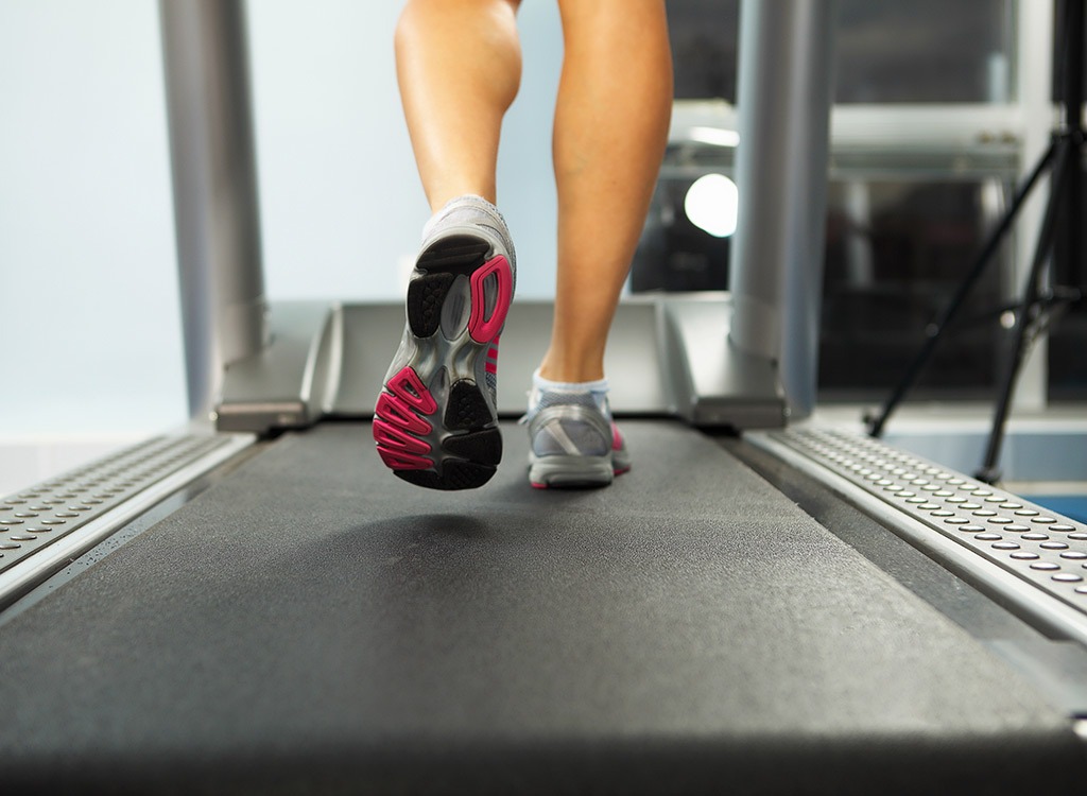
Input: Judging by the image, how wide do you think the running shoe at pixel (x=449, y=353) is? Report lengths in meters.
Output: 0.08 m, roughly.
Input: Kindly provide the distance between the white ankle sock at pixel (x=569, y=387) and the black rubber outsole at pixel (x=463, y=396). Report lengths in meters.
Output: Best guess: 0.22 m.
Input: From end to end, how long is the gray plastic treadmill housing at pixel (x=639, y=355)? Report lengths in meters.
Output: close to 0.71 m
Input: Do you think the running shoe at pixel (x=449, y=353) or the white ankle sock at pixel (x=569, y=387) is closer to the camera?
Output: It looks like the running shoe is nearer.
